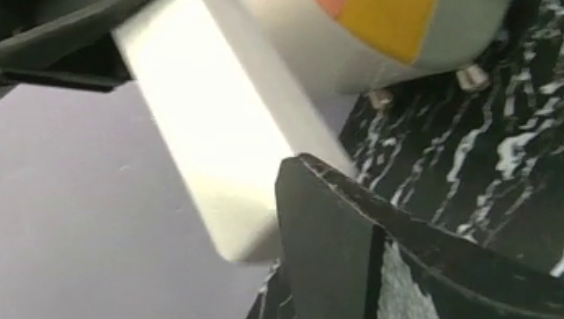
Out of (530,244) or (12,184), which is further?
(12,184)

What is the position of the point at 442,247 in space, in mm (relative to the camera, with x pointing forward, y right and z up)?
(102, 20, -11)

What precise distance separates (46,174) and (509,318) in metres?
0.732

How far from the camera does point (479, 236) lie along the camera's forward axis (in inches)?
24.73

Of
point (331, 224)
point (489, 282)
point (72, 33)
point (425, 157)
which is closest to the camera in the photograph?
point (489, 282)

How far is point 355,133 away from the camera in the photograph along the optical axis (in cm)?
84.7

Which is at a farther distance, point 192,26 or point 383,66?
point 383,66

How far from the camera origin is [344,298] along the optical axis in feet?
0.382

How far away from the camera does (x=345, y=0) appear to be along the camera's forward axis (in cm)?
60.3

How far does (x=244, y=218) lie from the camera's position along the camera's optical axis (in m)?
0.172

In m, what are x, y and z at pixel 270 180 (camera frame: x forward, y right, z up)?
(0.166, -0.003, -0.005)

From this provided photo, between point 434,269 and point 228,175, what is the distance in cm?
9.0

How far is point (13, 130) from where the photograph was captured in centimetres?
72.5

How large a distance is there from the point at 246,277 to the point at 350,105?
239 mm

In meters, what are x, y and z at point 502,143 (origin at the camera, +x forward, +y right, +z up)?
(0.654, 0.181, 0.016)

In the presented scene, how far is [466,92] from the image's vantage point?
0.722m

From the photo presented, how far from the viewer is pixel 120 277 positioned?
0.806 meters

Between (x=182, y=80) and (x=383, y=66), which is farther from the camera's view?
(x=383, y=66)

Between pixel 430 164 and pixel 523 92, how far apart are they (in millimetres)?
107

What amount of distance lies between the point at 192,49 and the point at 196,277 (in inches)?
26.99

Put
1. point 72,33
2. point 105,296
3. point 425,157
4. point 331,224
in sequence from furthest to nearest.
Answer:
point 105,296
point 425,157
point 72,33
point 331,224

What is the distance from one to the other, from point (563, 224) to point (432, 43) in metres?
0.179

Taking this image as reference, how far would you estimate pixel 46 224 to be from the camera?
2.490 ft
